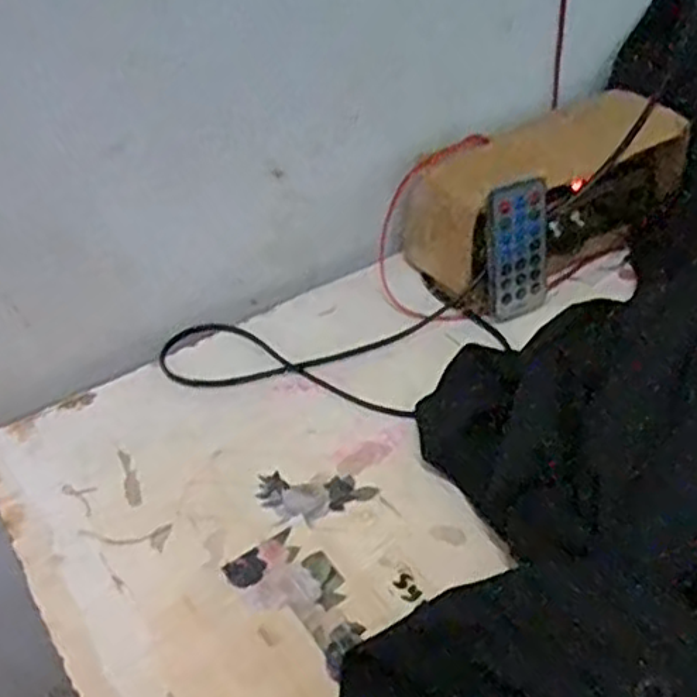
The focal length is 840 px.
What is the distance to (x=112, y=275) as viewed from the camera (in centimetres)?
49.4

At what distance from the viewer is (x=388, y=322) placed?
53.3 centimetres

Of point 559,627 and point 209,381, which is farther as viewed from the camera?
point 209,381

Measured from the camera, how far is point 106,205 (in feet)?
1.52

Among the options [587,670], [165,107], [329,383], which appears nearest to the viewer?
[587,670]

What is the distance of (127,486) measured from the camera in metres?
0.45

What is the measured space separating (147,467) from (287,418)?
8.3 cm

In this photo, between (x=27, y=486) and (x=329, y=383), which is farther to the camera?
(x=329, y=383)

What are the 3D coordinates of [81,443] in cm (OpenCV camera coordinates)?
(-15.2, 5.4, 47.2)

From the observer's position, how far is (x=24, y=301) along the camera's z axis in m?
0.47

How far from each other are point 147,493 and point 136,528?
0.02 m

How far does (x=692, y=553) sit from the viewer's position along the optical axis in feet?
1.12

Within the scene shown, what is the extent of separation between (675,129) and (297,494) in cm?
34.4

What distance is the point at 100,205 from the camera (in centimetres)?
46.0

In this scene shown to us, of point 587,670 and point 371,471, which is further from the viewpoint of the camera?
point 371,471

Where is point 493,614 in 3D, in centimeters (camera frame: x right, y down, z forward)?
(6.0, 11.0, 34.9)

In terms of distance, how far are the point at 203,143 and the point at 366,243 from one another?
0.472 ft

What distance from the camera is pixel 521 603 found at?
0.35 metres

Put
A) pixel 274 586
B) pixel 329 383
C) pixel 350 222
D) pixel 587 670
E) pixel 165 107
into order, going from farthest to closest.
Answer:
pixel 350 222
pixel 329 383
pixel 165 107
pixel 274 586
pixel 587 670

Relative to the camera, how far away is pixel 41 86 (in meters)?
0.37

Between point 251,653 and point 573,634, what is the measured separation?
140 mm

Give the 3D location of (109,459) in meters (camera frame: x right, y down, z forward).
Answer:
(-0.133, 0.062, 0.464)

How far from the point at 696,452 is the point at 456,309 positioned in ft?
0.66
